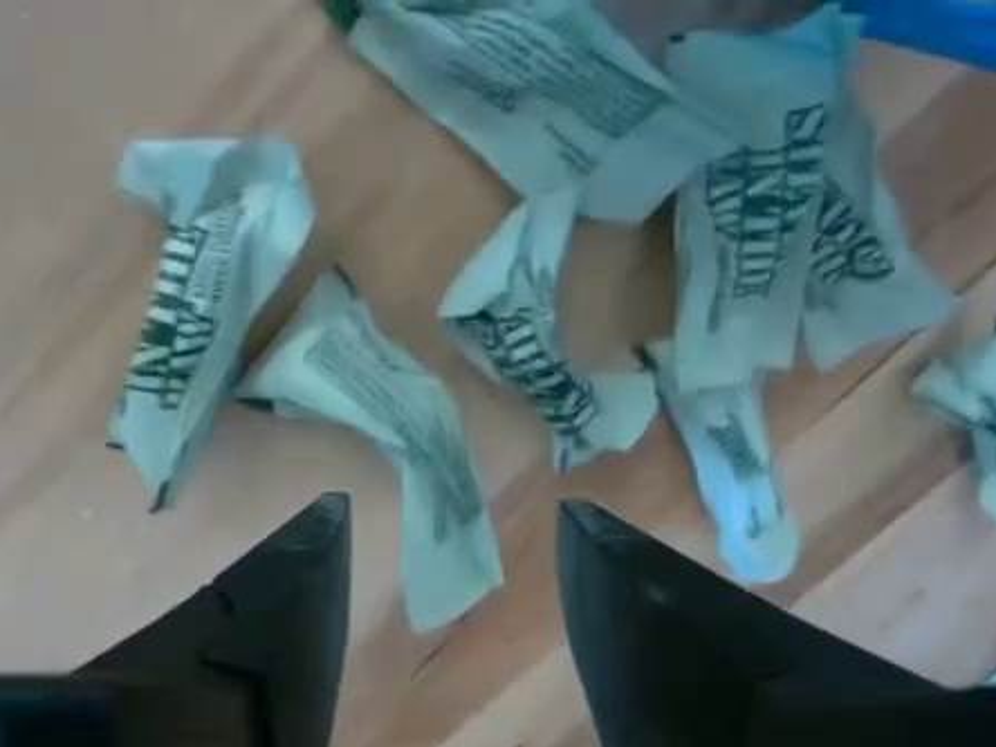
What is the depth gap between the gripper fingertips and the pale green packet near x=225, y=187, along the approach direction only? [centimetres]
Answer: roughly 0.9 centimetres
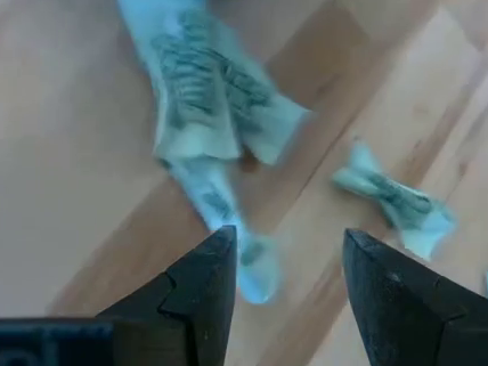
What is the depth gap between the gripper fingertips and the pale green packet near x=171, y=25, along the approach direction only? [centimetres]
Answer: roughly 2.9 centimetres
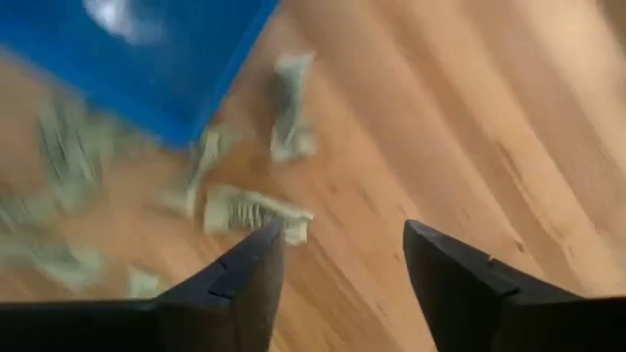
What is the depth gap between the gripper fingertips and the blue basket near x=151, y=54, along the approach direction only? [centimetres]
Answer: roughly 8.0 centimetres
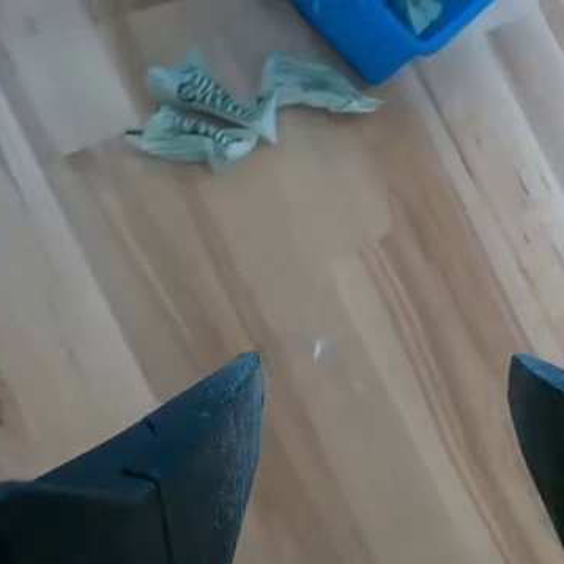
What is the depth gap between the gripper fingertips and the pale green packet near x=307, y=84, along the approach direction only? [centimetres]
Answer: roughly 15.2 centimetres
